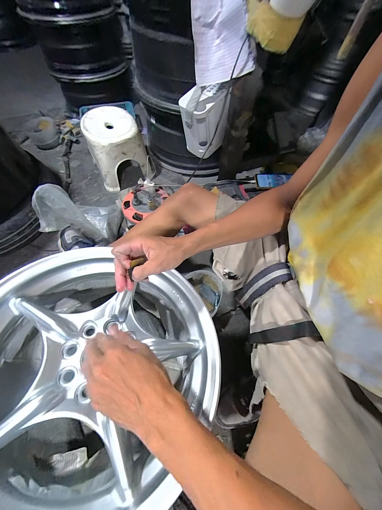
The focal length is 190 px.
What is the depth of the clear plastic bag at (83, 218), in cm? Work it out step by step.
Edges: (31, 202), (122, 221)
Actual size ≈ 36.2 cm
Size in pixels = sqrt((122 - 31)^2 + (221 - 202)^2) = 93 px
Distance = focal length * actual size / size in pixels = 190 * 36.2 / 93 = 74.0 cm
